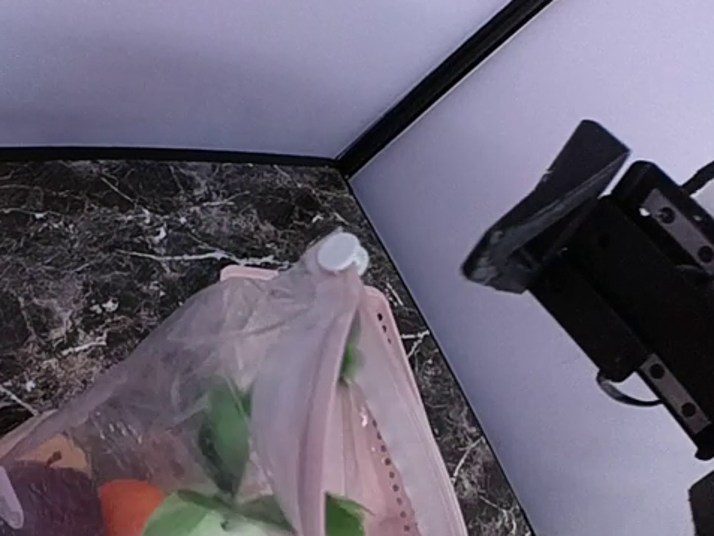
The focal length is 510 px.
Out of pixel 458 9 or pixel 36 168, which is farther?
pixel 458 9

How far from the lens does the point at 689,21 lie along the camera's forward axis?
0.55 metres

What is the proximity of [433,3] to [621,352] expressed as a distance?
0.56 meters

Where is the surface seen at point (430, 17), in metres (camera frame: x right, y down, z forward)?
(0.101, -0.330, 0.621)

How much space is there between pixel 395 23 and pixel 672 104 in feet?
1.26

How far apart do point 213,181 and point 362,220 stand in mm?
262

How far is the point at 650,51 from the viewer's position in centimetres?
58.5

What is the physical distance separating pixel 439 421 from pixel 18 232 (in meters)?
0.54

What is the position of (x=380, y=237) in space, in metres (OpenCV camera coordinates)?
(0.041, -0.052, 0.869)

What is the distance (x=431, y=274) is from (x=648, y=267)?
2.140 feet

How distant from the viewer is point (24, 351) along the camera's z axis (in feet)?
1.10

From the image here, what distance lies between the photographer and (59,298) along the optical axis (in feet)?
1.25

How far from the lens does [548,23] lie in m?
0.67

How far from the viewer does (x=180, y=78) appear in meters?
0.50

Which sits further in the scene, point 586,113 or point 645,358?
point 586,113

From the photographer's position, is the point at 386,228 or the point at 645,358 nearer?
the point at 645,358

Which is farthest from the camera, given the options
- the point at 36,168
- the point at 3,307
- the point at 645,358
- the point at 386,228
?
the point at 386,228

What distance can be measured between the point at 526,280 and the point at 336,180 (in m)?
0.63

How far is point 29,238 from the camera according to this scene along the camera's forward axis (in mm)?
386

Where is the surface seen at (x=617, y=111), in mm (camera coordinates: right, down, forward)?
(360, -216, 626)

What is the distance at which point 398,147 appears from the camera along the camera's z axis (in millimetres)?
834

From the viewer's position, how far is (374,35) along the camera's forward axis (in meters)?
0.61

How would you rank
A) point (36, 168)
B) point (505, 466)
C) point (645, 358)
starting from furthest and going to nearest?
point (505, 466) > point (36, 168) > point (645, 358)
